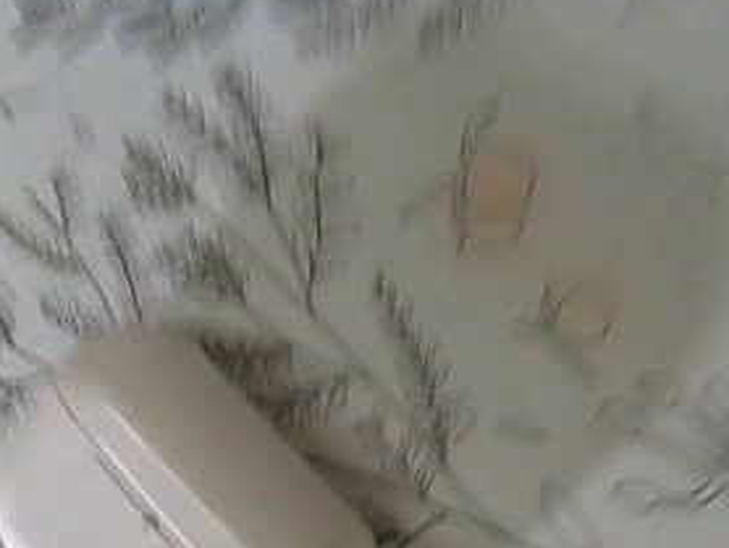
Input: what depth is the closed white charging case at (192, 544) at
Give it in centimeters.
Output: 12.6 centimeters.
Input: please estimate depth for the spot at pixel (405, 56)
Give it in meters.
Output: 0.142 meters.
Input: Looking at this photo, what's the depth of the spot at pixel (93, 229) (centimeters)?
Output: 16.2 centimeters.
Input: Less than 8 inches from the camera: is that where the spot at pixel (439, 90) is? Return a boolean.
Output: True
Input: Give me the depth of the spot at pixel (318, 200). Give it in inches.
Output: 5.7 inches.
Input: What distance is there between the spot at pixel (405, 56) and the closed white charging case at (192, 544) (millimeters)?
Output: 70 millimeters.
